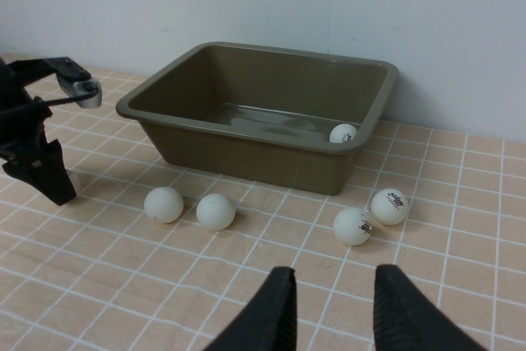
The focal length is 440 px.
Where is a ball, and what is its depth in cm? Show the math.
Pixel: (353, 221)
Endpoints: (333, 226), (371, 226)
Size in pixels = 371 - 333 = 38 px
True size ≈ 3.9 cm
Depth = focal length * true size / size in pixels = 440 * 3.9 / 38 = 45.2 cm
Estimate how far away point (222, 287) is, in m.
0.426
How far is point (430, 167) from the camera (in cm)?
57.0
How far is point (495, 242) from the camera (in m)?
0.464
